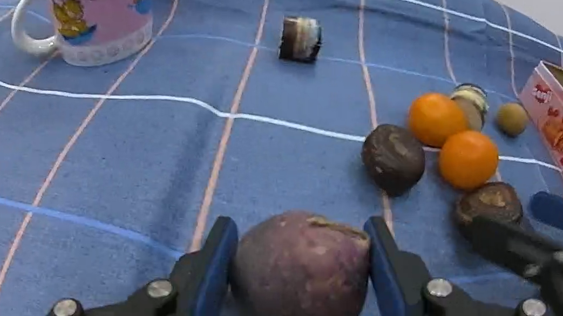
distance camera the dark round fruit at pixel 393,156 0.166 m
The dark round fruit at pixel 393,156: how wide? 0.036 m
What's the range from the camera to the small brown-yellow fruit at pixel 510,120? 0.229 m
